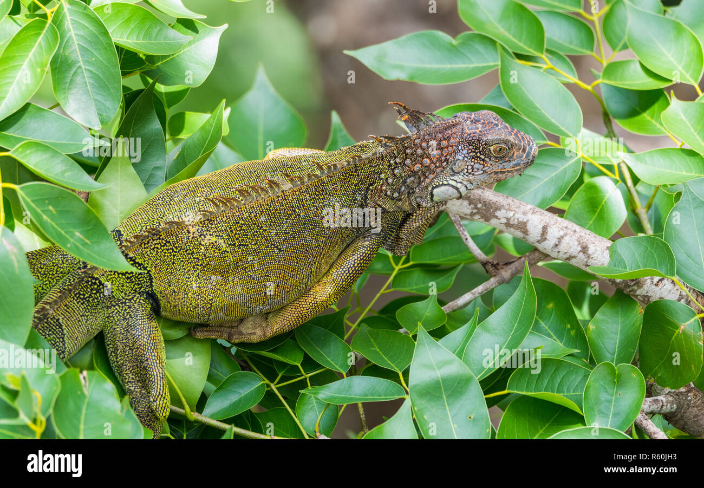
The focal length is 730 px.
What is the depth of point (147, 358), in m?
0.369
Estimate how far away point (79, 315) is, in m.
0.360
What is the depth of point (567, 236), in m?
0.410
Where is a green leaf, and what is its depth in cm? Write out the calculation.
Position in the image: (430, 57)
Opposite edges: (343, 51), (497, 56)
Span in pixels = √((497 - 343)² + (56 - 51)²) = 154 px
Actual span ≈ 9.5 cm
Depth = focal length × actual span / span in pixels = 730 × 9.5 / 154 = 45.0 cm
